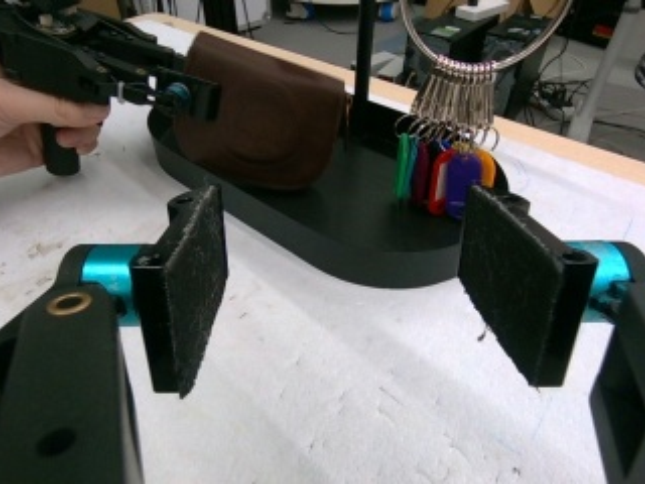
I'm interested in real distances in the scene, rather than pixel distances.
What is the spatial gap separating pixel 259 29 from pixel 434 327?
266.2 centimetres

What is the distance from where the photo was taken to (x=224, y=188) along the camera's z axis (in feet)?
0.943

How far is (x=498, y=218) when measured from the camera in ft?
0.312

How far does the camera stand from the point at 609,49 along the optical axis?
4.755 ft

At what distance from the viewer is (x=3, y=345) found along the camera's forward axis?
6.8 cm

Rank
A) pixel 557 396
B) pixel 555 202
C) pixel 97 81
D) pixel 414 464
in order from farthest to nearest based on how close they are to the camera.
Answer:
pixel 555 202 → pixel 97 81 → pixel 557 396 → pixel 414 464

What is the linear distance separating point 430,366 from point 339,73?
15.66 inches

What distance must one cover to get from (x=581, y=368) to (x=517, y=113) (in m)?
1.745

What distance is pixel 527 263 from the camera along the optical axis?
8.5cm

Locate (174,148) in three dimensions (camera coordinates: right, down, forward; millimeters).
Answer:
(-126, -80, 367)

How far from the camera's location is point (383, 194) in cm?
31.9

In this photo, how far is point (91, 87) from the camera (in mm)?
244

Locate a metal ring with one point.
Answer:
(486, 31)

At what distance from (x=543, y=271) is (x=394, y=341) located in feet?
0.511

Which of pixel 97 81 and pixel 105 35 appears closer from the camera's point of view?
pixel 97 81

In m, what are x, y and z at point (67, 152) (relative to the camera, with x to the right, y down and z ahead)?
(-0.178, -0.063, 0.298)

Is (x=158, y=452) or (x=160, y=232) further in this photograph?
(x=160, y=232)

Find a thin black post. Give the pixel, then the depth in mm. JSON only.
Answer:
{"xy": [363, 55], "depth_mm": 328}

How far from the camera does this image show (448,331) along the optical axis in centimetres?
23.3
